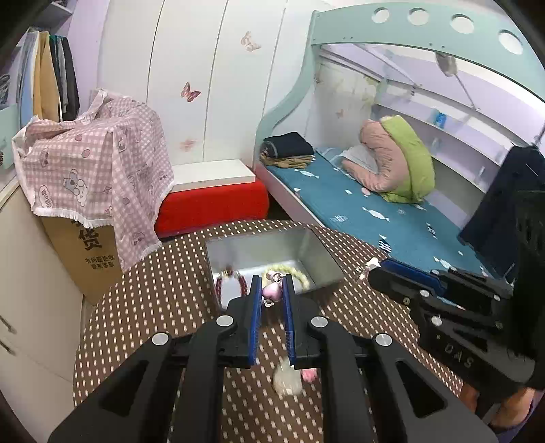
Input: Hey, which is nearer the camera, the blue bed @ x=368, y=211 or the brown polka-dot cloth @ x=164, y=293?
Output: The brown polka-dot cloth
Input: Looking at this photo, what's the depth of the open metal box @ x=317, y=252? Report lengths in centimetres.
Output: Roughly 28.0 cm
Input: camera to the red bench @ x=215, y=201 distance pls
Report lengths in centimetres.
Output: Roughly 122.0 cm
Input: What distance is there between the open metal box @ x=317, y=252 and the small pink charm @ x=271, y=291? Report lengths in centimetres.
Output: Roughly 16.9 cm
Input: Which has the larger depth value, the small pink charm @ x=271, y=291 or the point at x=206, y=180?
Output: The point at x=206, y=180
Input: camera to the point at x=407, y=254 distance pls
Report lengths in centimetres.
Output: Roughly 85.6 cm
